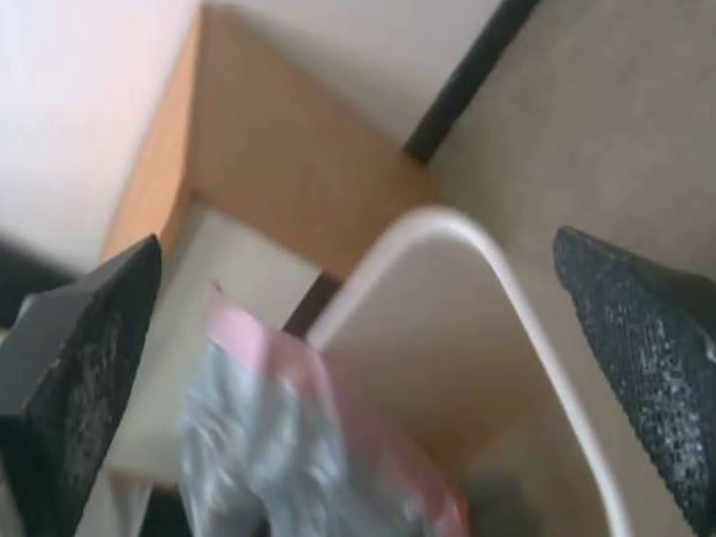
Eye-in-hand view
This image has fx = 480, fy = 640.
(1) Find the depth of the point at column 134, row 58. Measure in meters. Use a full sentence.
Solution: The depth of the point at column 134, row 58 is 0.663 meters.
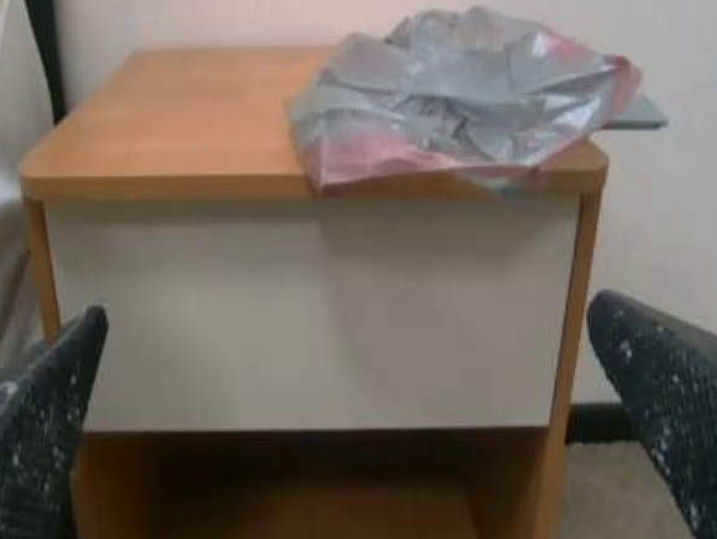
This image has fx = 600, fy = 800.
(2) Find the depth of the point at column 373, row 153. Measure in meters. Use a full sentence.
Solution: The depth of the point at column 373, row 153 is 0.351 meters.
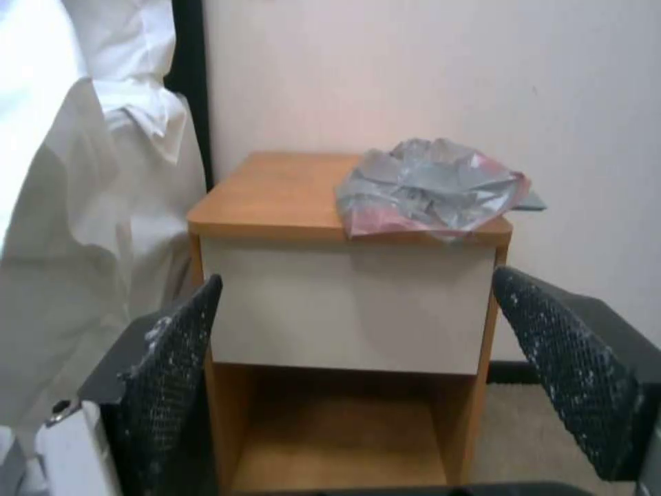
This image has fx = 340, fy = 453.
(3) Find the depth of the point at column 251, row 155. Measure in meters. Use a full sentence.
Solution: The depth of the point at column 251, row 155 is 0.691 meters.
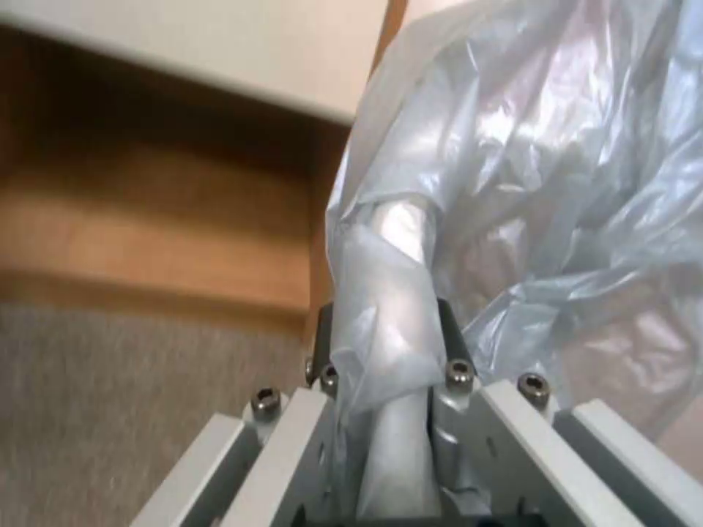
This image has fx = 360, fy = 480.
(4) Find the depth of the point at column 229, row 245. Measure in meters. Use a full sentence.
Solution: The depth of the point at column 229, row 245 is 0.476 meters.
